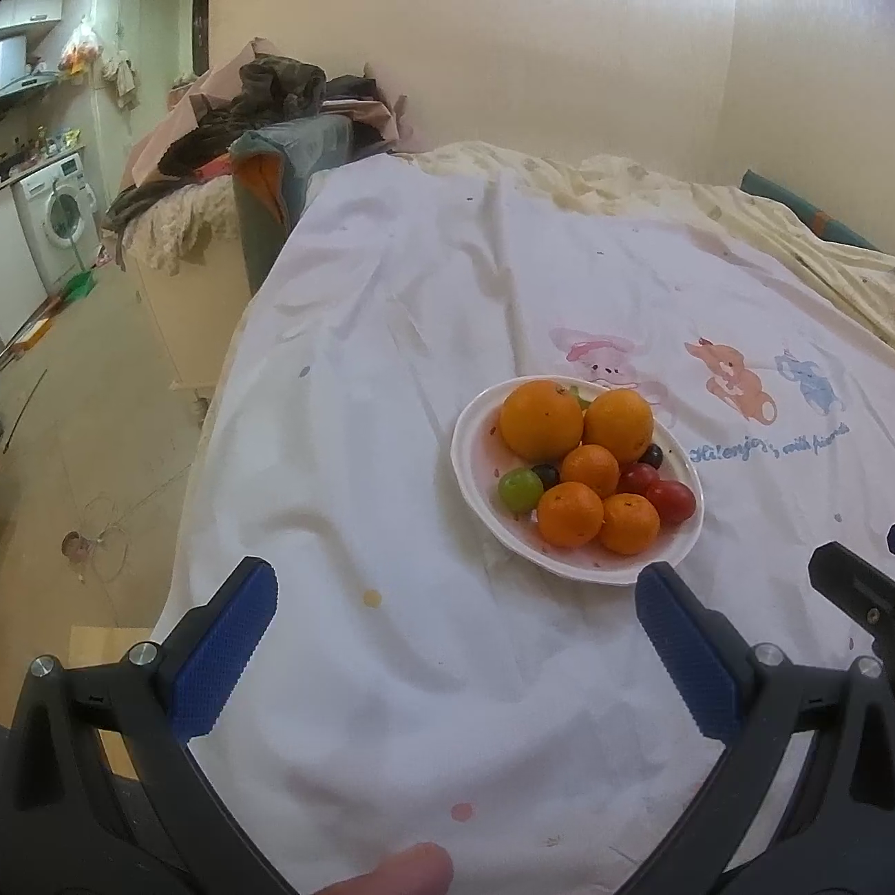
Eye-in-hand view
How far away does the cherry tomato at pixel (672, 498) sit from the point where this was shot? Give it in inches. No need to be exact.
Depth: 11 inches.
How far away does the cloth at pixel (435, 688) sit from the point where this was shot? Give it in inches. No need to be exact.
Depth: 8 inches.
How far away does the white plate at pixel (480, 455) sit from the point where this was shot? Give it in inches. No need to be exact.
Depth: 12 inches.
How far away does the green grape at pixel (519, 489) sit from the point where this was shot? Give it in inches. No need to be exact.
Depth: 11 inches.
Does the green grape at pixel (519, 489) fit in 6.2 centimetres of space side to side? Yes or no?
yes
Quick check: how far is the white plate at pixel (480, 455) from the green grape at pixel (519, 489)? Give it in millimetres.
Estimated: 47 millimetres.
